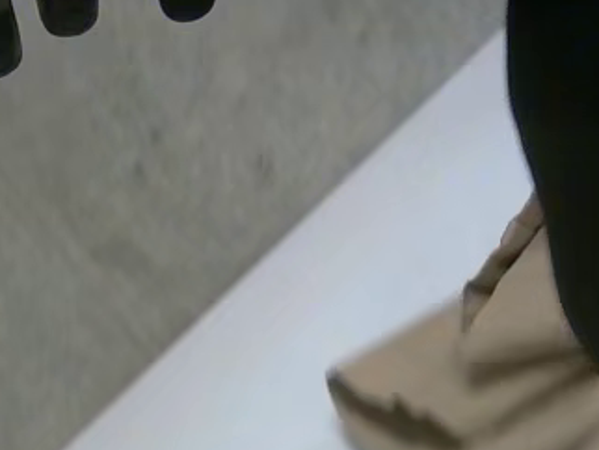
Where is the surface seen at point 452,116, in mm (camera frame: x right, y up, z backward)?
(154, 110, -784)

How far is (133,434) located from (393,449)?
29.0 cm

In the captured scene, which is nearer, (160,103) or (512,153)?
(512,153)

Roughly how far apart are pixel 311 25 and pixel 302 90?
73 mm

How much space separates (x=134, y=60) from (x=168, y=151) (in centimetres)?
9.2

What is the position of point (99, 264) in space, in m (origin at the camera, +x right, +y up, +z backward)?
(-0.188, -0.037, -0.668)

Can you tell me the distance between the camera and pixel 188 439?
509mm

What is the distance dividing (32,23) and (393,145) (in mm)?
396

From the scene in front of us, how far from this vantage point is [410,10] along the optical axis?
892 millimetres

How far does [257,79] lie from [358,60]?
134 mm

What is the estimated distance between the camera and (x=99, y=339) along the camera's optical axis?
0.664 meters

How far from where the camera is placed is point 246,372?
1.794 feet

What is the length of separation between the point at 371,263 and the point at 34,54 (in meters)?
0.352

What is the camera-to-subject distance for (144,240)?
693mm

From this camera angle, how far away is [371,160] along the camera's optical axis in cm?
82.5

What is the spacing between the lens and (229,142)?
751mm

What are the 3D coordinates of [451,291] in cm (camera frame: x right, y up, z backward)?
(9.4, -4.3, -47.5)

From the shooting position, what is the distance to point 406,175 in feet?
2.341

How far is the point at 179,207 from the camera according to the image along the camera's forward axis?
71.7cm
